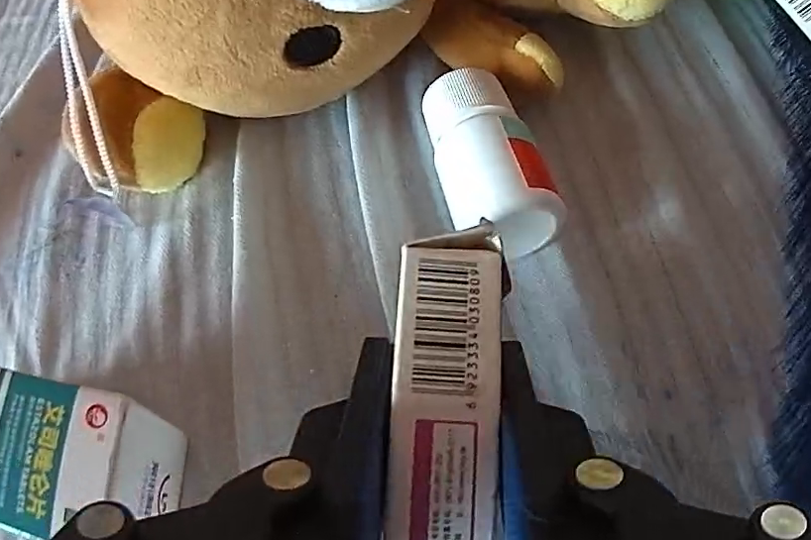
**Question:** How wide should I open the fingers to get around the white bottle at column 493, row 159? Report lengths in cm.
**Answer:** 2.6 cm

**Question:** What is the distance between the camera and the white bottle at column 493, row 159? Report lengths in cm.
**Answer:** 14.9 cm

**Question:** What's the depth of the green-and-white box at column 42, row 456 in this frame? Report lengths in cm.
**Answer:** 9.9 cm

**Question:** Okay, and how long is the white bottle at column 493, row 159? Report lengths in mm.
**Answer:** 55 mm

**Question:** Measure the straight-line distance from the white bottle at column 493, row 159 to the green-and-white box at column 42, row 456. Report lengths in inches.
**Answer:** 4.9 in

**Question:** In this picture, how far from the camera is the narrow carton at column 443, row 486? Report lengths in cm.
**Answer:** 9.0 cm

